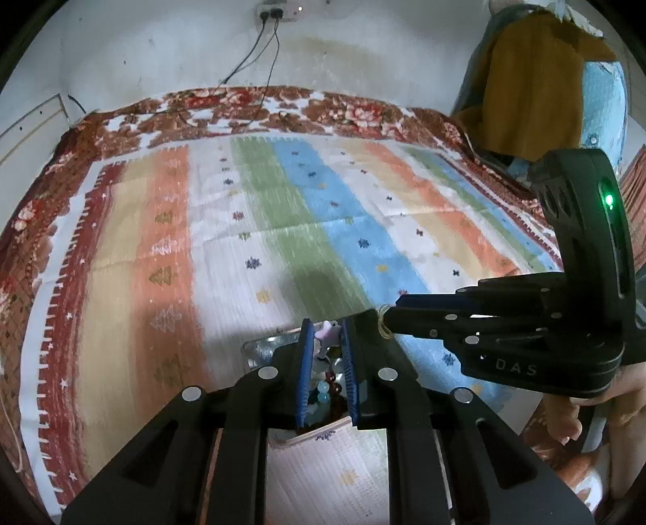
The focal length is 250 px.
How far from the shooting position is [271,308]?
301 mm

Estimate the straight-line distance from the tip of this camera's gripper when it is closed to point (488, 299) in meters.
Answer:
0.11

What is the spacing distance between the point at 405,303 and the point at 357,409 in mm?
118

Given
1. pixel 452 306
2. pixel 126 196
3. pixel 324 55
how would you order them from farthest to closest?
pixel 324 55
pixel 126 196
pixel 452 306

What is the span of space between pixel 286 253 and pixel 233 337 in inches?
6.14

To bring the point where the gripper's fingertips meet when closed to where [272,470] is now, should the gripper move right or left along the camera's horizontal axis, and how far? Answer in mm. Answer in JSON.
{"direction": "left", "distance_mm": 52}

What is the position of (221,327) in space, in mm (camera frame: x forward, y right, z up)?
(265, -123, -71)

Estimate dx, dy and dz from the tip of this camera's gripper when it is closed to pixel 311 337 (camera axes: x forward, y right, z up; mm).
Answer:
(-23, -7, 3)

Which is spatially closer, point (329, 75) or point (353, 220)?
point (353, 220)

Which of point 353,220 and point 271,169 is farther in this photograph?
point 271,169

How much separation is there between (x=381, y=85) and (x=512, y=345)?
4.424 feet

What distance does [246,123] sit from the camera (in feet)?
2.30

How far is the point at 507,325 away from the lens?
0.09 meters

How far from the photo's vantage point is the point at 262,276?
332mm

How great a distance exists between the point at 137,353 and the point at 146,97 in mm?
1076

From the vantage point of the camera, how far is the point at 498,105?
838 millimetres

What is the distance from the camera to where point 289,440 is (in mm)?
148

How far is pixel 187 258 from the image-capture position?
1.047ft

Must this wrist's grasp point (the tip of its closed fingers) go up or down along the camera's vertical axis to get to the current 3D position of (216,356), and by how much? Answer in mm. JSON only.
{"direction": "down", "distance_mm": 63}

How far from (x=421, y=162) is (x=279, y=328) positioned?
79.6cm

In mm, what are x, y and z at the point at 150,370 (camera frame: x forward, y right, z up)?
(201, -191, -112)

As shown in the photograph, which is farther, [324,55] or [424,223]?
[324,55]

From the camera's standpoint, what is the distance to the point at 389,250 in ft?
1.40

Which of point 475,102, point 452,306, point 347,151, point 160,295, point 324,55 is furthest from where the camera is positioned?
point 475,102

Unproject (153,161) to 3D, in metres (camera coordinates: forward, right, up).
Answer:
(0.468, -0.435, 0.263)

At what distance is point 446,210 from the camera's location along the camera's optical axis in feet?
1.94

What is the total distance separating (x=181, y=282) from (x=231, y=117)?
2.247 feet
